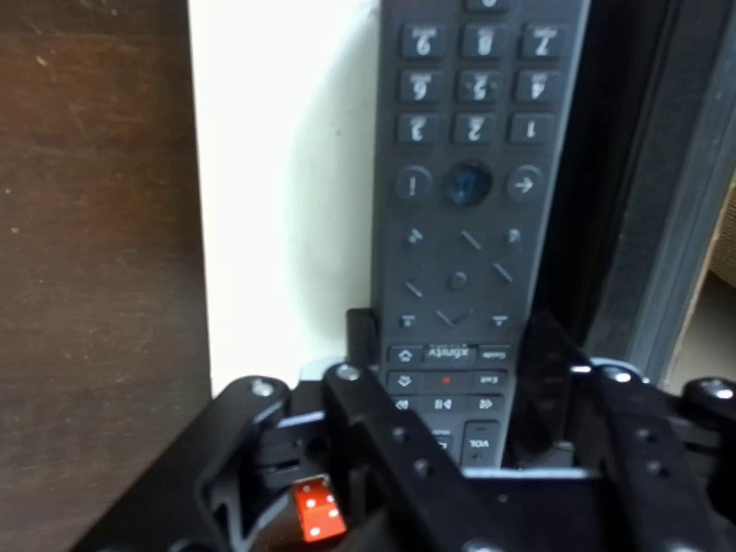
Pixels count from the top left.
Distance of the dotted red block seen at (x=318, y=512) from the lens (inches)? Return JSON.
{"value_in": 7.6}
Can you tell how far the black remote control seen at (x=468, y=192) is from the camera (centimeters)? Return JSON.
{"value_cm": 14.1}
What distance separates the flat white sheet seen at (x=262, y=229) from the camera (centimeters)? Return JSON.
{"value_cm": 15.7}
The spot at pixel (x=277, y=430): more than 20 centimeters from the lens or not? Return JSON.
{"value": false}
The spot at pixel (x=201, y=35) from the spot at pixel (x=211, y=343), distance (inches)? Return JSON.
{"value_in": 3.3}
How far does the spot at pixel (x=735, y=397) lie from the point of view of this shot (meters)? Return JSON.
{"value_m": 0.118}
